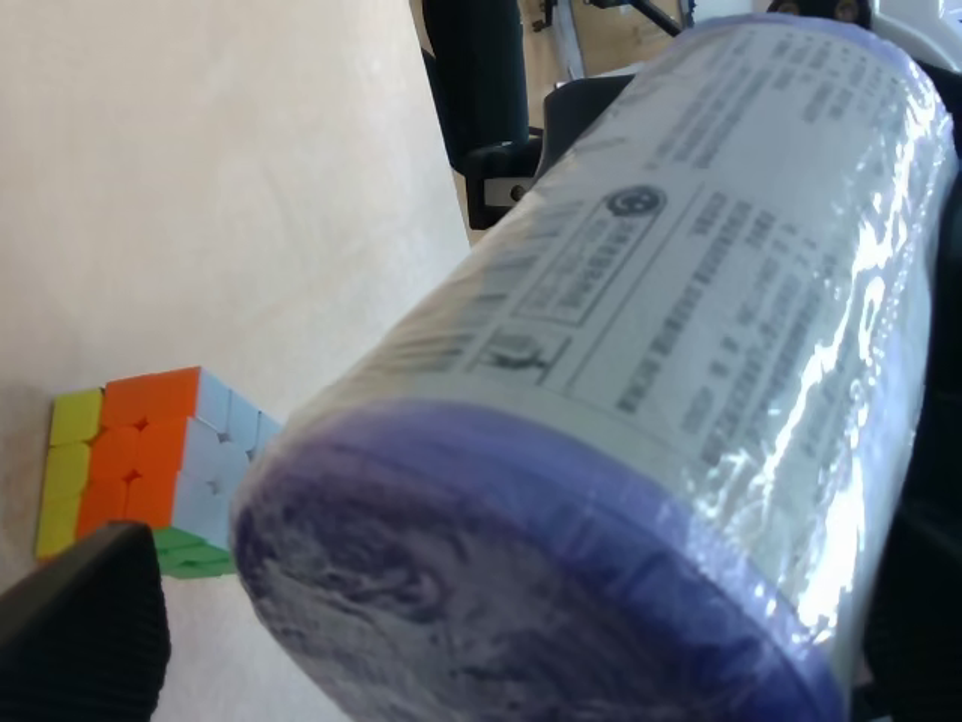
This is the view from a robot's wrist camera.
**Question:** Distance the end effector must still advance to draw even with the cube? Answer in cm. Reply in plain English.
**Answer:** The cube is 15.3 cm ahead.

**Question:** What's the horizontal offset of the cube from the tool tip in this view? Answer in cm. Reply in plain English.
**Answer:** About 10.4 cm left.

